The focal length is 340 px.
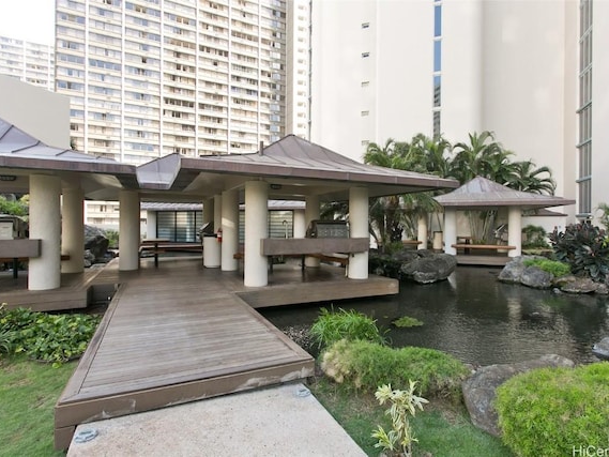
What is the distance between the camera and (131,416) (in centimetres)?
304

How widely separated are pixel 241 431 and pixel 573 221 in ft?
82.5

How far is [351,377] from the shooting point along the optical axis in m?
3.75

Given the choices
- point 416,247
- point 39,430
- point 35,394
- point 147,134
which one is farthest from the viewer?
point 147,134

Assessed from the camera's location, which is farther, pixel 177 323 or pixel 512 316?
pixel 512 316

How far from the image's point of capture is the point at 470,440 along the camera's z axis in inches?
111

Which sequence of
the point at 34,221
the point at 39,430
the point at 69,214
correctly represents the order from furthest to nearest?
1. the point at 69,214
2. the point at 34,221
3. the point at 39,430

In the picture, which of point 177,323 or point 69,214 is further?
point 69,214

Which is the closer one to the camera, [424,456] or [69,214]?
[424,456]

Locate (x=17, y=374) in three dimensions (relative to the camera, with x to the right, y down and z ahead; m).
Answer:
(-3.51, 1.79, 4.33)

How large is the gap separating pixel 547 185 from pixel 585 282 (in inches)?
471

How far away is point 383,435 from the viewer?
2.53 meters

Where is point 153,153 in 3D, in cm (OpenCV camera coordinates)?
(-2149, -1070, 4969)

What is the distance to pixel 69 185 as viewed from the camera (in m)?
9.42

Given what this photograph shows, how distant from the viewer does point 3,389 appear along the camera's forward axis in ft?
12.9

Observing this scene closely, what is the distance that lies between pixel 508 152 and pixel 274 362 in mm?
19734

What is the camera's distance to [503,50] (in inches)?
951

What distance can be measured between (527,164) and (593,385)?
66.7ft

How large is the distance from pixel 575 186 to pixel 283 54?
2122 inches

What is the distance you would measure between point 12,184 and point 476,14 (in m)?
27.5

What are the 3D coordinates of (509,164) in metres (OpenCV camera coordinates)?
(11.79, -3.68, 19.10)

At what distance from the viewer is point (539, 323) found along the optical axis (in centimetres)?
680

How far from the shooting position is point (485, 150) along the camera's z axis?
19.1 meters
